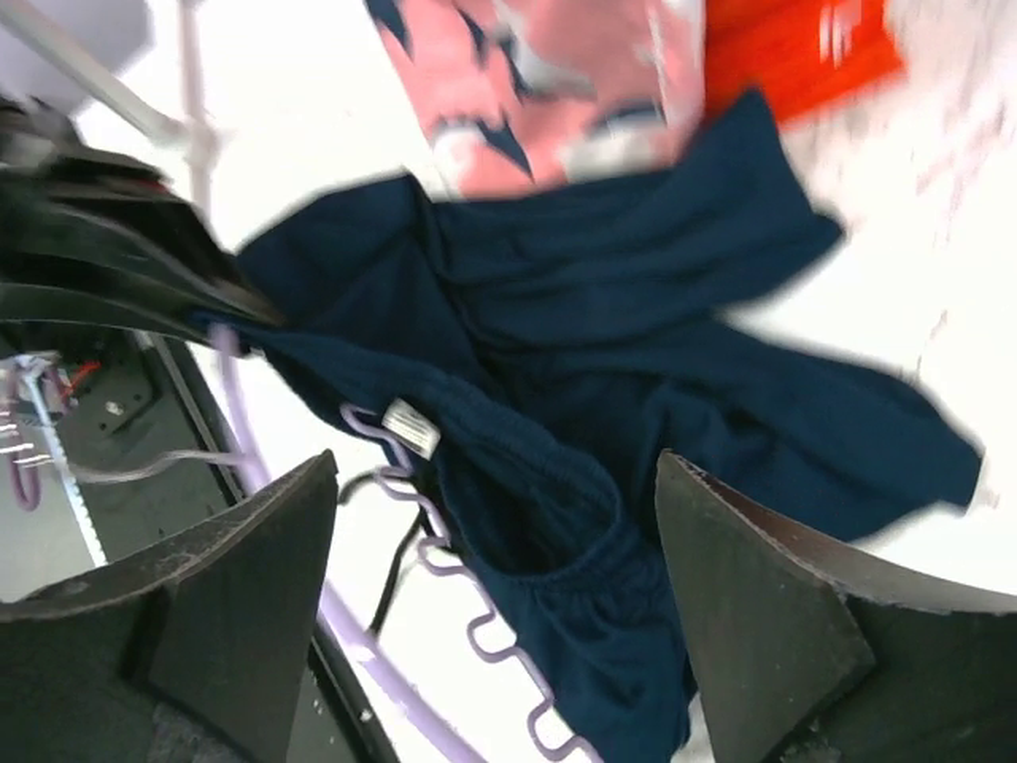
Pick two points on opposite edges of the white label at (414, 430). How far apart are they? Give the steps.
True span: about 3.5 cm
Endpoints: (387, 408), (435, 448)
Apparent span = sqrt((435 - 387)^2 + (448 - 408)^2) = 62 px
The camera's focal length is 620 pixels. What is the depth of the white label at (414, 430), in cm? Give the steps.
Distance from the camera = focal length * true span / apparent span = 620 * 3.5 / 62 = 35.0 cm
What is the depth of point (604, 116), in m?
0.412
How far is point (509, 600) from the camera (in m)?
0.366
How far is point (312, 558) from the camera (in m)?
0.124
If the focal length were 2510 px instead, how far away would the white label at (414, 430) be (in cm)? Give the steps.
Distance from the camera = focal length * true span / apparent span = 2510 * 3.5 / 62 = 141.7 cm
